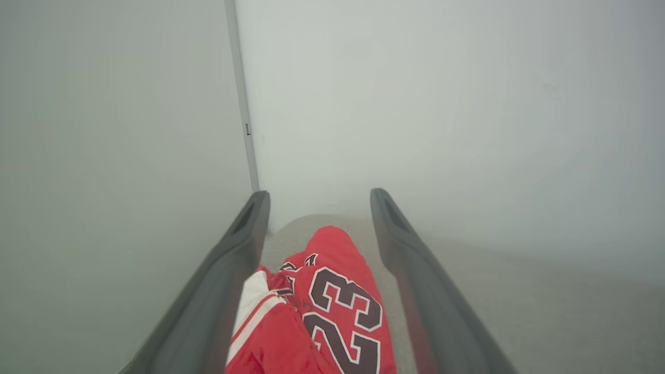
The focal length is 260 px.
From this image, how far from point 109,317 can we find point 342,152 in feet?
1.940

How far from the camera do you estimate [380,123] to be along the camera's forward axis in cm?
58.3

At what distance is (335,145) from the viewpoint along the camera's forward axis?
65.1 cm

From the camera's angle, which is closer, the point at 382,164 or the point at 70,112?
the point at 70,112

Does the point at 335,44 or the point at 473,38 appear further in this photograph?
the point at 335,44

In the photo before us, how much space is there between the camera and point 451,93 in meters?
0.504

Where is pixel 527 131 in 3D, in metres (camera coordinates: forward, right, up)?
(0.475, 0.376, 0.090)

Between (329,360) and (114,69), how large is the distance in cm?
53.1

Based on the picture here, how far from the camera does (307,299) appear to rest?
27.0 cm

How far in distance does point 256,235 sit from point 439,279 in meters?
0.057

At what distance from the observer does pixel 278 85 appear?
651 millimetres

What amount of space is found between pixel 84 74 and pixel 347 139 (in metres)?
0.498

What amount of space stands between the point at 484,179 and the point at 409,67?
28.7cm

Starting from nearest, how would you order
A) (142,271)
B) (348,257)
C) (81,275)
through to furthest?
(348,257), (81,275), (142,271)

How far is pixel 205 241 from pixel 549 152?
31.54 inches

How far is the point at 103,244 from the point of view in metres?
0.434

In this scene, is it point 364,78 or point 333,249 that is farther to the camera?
point 364,78

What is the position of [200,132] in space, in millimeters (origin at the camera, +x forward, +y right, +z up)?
(583, -301, 107)

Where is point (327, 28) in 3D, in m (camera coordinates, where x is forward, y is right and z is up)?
(0.552, -0.007, 0.329)

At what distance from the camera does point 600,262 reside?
1.642 ft

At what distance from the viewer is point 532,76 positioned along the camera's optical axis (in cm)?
44.1

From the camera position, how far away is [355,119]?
0.604 meters

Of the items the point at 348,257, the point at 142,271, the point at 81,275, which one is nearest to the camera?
the point at 348,257
